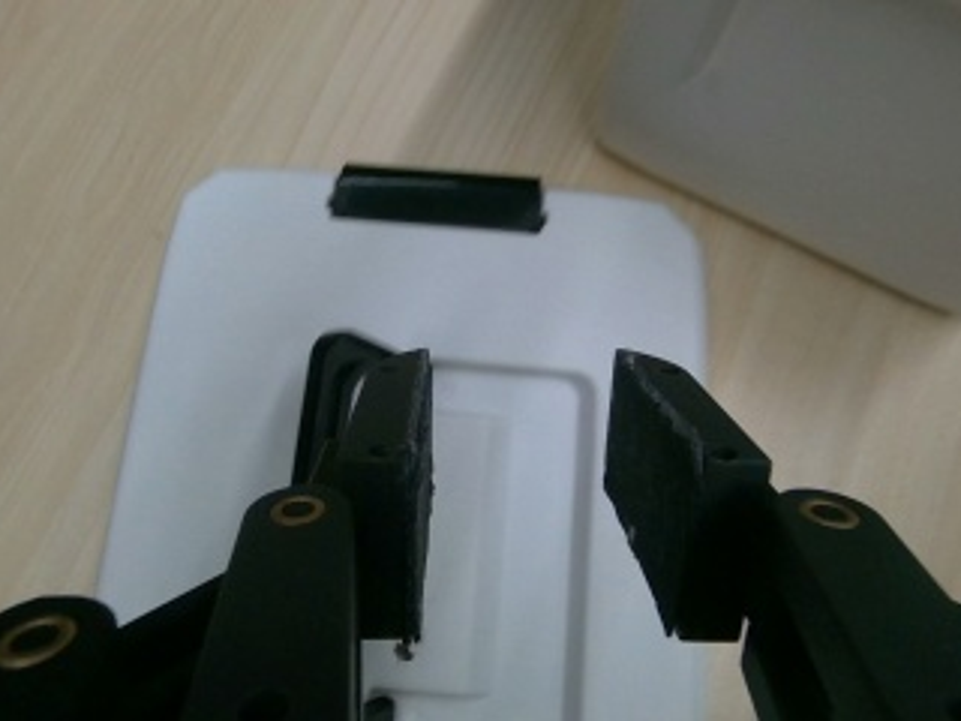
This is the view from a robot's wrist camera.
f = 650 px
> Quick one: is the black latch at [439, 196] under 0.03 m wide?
yes
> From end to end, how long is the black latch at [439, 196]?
Around 0.068 m, longest side.
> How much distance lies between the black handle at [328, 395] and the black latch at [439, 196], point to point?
~0.075 m
